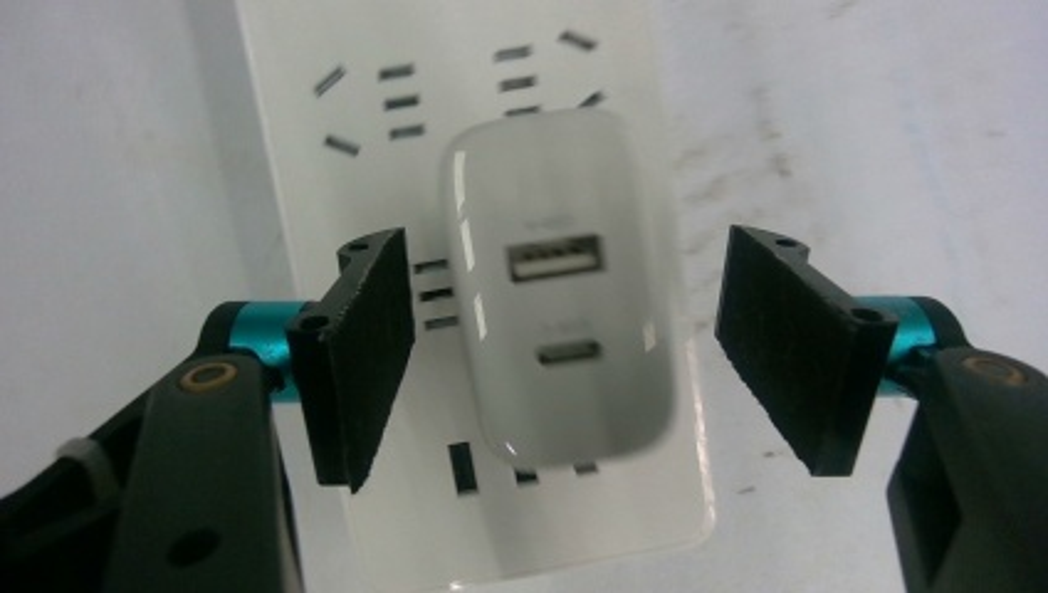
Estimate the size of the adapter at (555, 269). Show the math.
Actual span ≈ 7.4 cm
Opposite edges: (529, 117), (589, 460)
Span in the image = √((589 − 529)² + (460 − 117)²) = 348 px
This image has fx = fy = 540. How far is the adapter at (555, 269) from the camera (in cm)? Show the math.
Depth = focal length × actual span / span in the image = 540 × 7.4 / 348 = 11.5 cm
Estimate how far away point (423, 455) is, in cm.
12.2
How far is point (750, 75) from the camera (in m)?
0.15
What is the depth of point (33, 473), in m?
0.15
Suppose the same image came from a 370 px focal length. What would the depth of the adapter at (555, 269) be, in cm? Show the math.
Depth = focal length × actual span / span in the image = 370 × 7.4 / 348 = 7.9 cm
